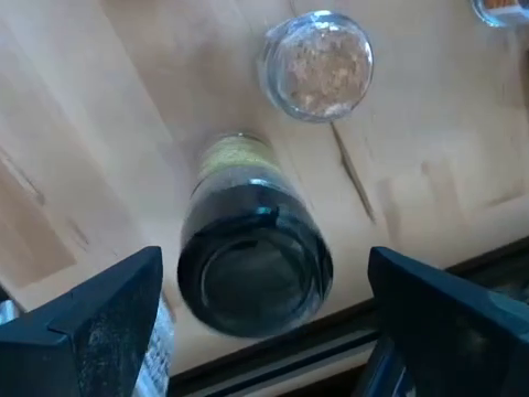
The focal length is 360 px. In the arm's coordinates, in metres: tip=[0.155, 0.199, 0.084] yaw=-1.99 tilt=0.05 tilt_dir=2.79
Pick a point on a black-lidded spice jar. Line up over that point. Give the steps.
Black-lidded spice jar: pixel (255, 270)
Where the gripper would land: (268, 259)
Offset right in the picture ~ -0.005 m
Offset up in the picture ~ 0.003 m
Picture right, in the arm's axes = (cos(yaw), sin(yaw)) = (cos(-1.99), sin(-1.99)) = (-0.407, -0.913)
Picture up, in the arm's axes = (-sin(yaw), cos(yaw)) = (0.913, -0.407)
Move = offset right * picture right + offset up * picture up = -0.005 * (-0.407, -0.913) + 0.003 * (0.913, -0.407) = (0.005, 0.003) m
Goal = tip + move = (0.155, 0.199) + (0.005, 0.003) = (0.160, 0.202) m
Distance to move = sqrt(0.005**2 + 0.003**2) = 0.006 m
Already lined up (within 0.02 m)? 0.006 < 0.02, so yes
